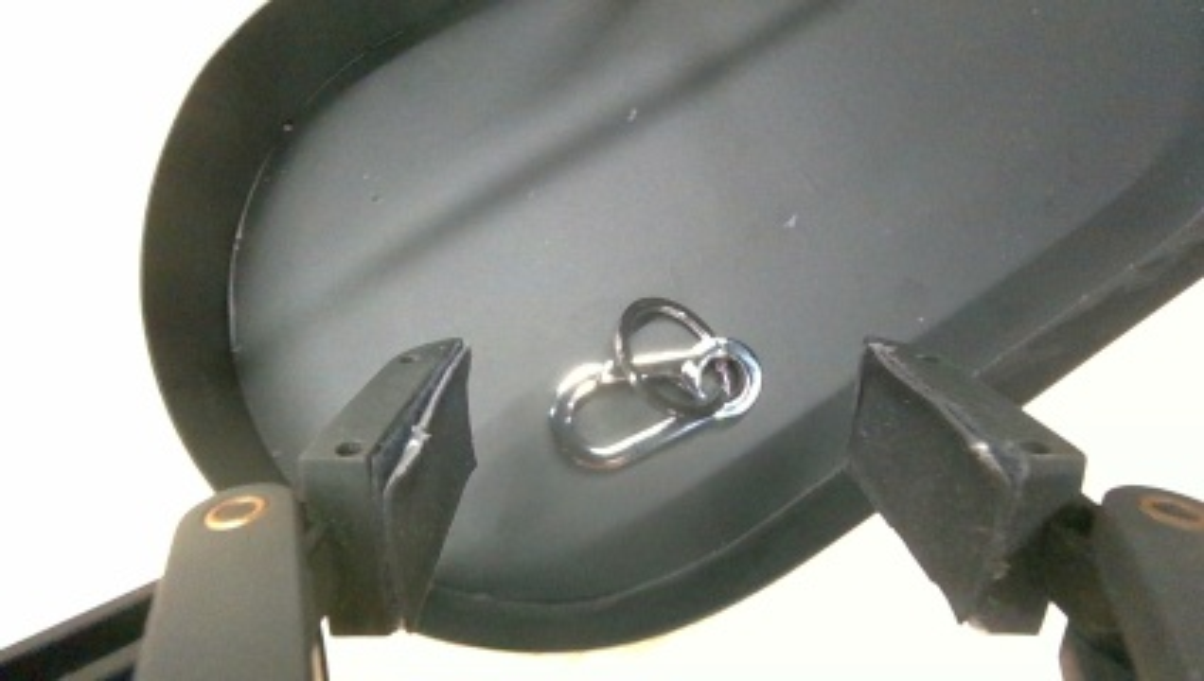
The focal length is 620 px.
Input: Where along the depth axis is the small silver carabiner clip, counting from the camera? Use inches.
Output: 5.7 inches.
Input: How far away does the black tray sit from the point where this was shot? Use inches.
Output: 6.2 inches.
Input: Determine the length of the small silver carabiner clip. Use inches.
Output: 1.8 inches.
